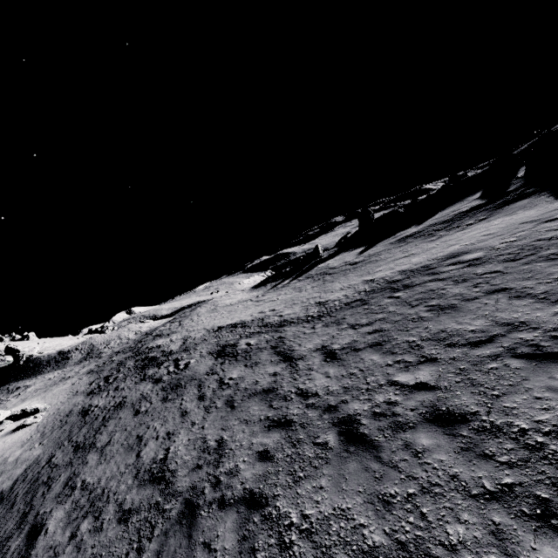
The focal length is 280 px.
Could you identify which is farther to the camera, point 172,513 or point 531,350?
point 172,513

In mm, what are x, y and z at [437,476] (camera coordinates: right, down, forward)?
(2497, 3116, 4402)

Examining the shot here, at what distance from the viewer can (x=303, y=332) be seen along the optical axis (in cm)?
1412

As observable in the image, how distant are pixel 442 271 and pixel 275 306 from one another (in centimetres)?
1358

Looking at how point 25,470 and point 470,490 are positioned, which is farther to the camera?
point 25,470

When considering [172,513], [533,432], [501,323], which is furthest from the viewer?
[501,323]

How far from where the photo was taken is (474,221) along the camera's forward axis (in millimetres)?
21719

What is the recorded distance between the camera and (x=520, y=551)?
10.4 ft

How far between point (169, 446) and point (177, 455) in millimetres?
871

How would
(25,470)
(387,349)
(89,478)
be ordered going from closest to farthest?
(387,349), (89,478), (25,470)

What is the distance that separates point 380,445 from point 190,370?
1292cm

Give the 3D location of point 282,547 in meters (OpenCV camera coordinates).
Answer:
(0.05, 4.38, 4.56)

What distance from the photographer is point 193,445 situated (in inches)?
349

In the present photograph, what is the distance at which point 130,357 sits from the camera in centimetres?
2561

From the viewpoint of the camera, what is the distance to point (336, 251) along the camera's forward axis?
157 ft

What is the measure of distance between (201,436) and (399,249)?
73.2 ft

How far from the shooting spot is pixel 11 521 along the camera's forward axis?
960cm

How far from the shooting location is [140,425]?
12148 millimetres

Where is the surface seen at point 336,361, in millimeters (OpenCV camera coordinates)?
(2000, 2842, 9625)

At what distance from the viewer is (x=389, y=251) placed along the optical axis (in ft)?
87.9

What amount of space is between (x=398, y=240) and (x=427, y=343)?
83.8 ft

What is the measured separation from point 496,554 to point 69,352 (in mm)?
54998

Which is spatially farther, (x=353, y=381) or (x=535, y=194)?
(x=535, y=194)
